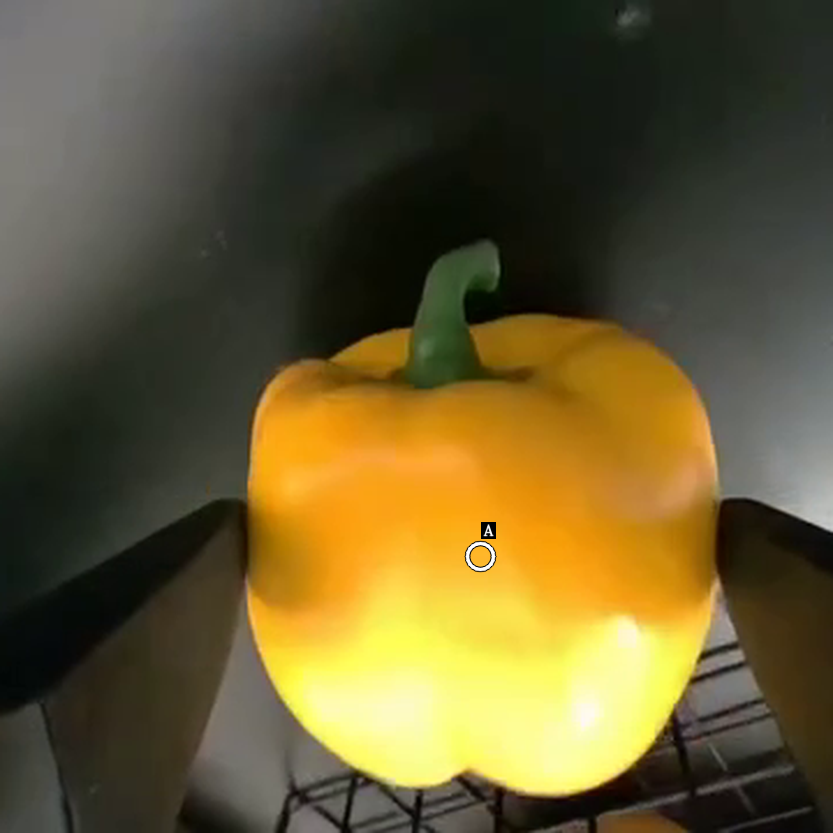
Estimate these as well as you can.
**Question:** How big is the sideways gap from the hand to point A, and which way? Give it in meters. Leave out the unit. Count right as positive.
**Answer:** -0.004

